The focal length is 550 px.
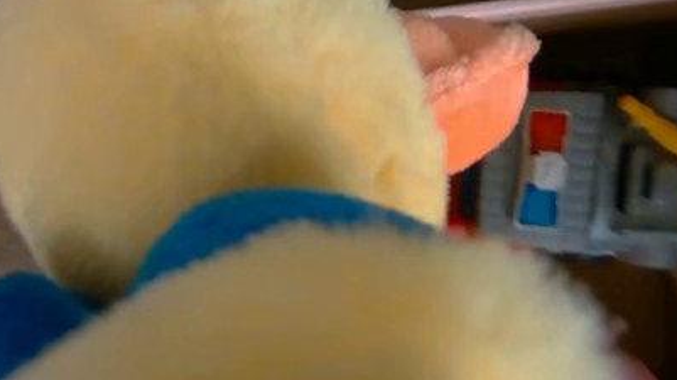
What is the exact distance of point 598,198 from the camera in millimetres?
141

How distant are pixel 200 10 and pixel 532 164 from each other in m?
0.095

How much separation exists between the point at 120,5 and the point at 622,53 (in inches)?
7.47

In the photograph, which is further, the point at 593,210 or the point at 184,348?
the point at 593,210

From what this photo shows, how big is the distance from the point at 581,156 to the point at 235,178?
0.098 meters

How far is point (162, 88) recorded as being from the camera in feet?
0.257

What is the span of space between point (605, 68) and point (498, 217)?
0.103 m

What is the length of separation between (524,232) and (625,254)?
0.028m

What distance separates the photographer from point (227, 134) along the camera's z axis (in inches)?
3.06

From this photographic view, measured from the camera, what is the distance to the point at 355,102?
8.1 cm

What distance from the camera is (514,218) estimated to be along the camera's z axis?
142mm

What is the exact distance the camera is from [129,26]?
0.079 m

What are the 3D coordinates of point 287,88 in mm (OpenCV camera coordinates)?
(-7, -15, 79)

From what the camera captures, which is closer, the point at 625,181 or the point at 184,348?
the point at 184,348

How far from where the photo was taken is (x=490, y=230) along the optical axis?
5.63 inches

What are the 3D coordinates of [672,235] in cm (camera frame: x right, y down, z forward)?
(8.5, 1.1, 14.3)

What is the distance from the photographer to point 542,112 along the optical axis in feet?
0.456

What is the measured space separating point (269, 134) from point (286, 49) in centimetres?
1.3

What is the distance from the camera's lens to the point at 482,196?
0.469ft

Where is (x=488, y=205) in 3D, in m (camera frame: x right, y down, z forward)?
(0.038, 0.004, 0.142)
